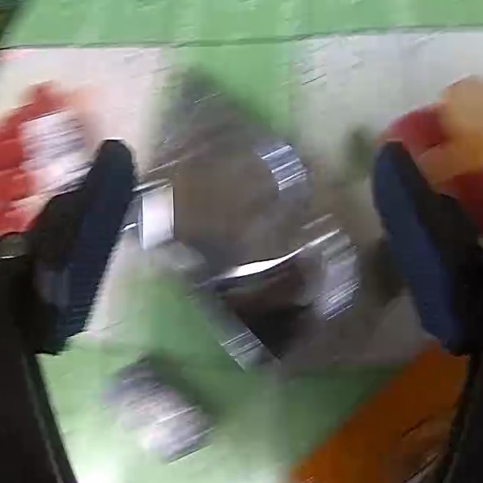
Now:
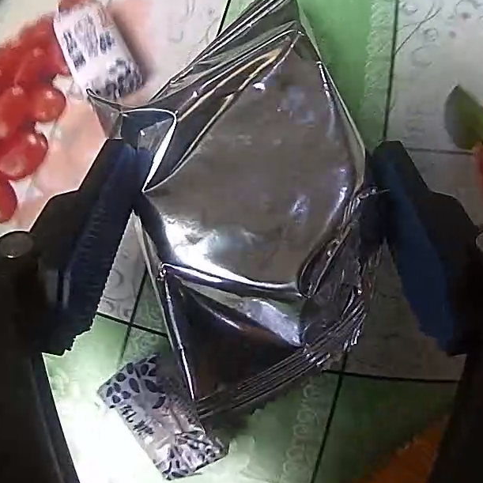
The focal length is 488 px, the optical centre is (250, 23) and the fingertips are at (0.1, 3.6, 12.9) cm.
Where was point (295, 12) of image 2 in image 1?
[211, 86]
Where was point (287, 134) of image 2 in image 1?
[217, 177]
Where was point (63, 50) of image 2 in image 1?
[35, 137]
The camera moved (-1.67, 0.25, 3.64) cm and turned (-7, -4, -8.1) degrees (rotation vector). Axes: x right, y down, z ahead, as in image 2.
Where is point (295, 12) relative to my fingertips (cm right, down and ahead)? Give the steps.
In image 1: (211, 86)
Lens distortion: small
With the camera's turn undone = (211, 86) rotated by (7, 4, 8.1) degrees = (241, 22)
Parallax in x = 241 − 295 = -54 px
Pixels from centre = 241 − 250 = -9 px
Depth = (focal length × move right − pixels from centre × move ahead) / parallax = (488 × (-1.67) − (-9) × 3.64) / (-54) = (-814.96 − (-32.76)) / (-54) = -782.2 / (-54) = 14.5 cm
Right of the camera = (x − centre x) × depth / focal length = (295 − 250) × 14.5 / 488 = 1.3 cm
Down from the camera = (y − centre y) × depth / focal length = (12 − 23) × 14.5 / 488 = -0.3 cm
Offset = (right, down, depth) − fingertips = (1.3, -0.3, 14.5) − (0.1, 3.6, 12.9) = (1.2, -3.9, 1.6) cm
Between the fingers? no
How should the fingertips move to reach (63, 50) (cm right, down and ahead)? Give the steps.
In image 1: (35, 137)
Lens distortion: too large to triangulate
Estimated depth ≈ 15.8 cm
Right of the camera ≈ -6.4 cm
Down from the camera ≈ 0.9 cm
Offset = (right, down, depth) − fingertips = (-6.4, 0.9, 15.8) − (0.1, 3.6, 12.9) = (-6.5, -2.7, 2.9) cm
Between the fingers? no
